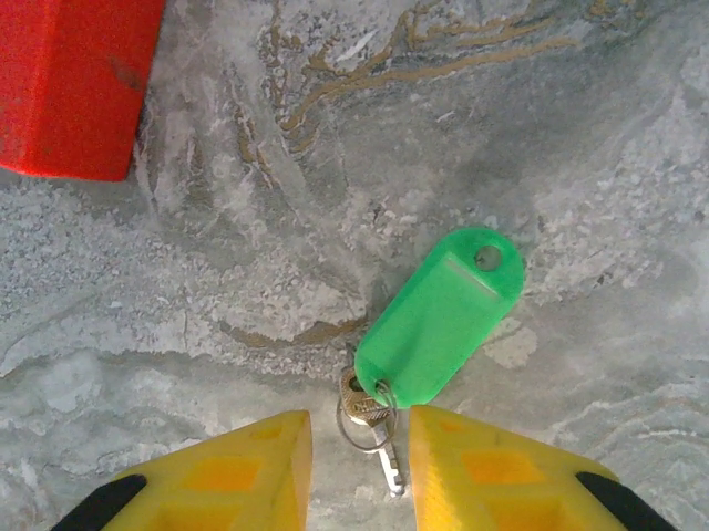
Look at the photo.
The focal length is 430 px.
How much distance lies between the red block located at (72,83) and the small metal key located at (369,407), point to point?
10 centimeters
Could you tell me how far apart the green plastic tag located at (443,315) and the spot at pixel (459,218) really are?
2 centimeters
Compared with the red block located at (72,83), is the spot at pixel (188,352) closer to the camera?
no
please estimate depth for the spot at pixel (563,25)
9 centimeters
What depth would a depth sensor at the camera report for the spot at pixel (300,62)?
10 centimeters
